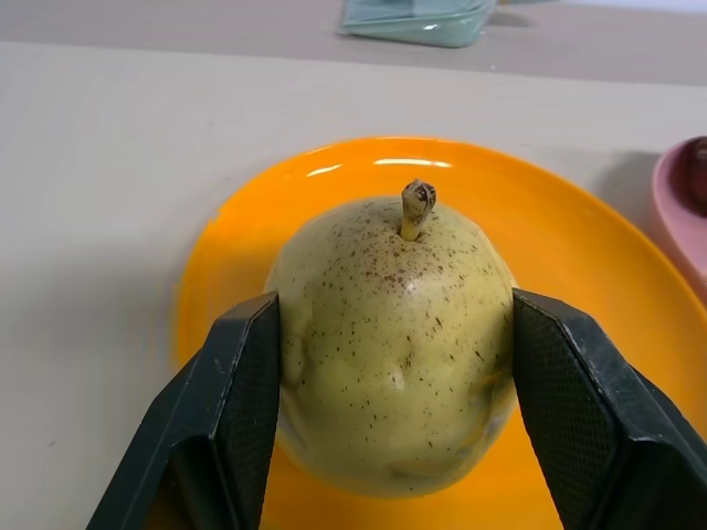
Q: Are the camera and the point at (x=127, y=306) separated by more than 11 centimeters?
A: yes
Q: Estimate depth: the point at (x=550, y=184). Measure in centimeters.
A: Roughly 22.4 centimeters from the viewpoint.
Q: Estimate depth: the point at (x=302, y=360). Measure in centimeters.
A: About 9.1 centimeters.
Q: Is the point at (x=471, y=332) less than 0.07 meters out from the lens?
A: no
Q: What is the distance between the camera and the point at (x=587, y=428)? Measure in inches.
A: Somewhere near 2.6 inches.
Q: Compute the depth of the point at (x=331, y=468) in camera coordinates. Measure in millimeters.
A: I'd say 91 millimeters.
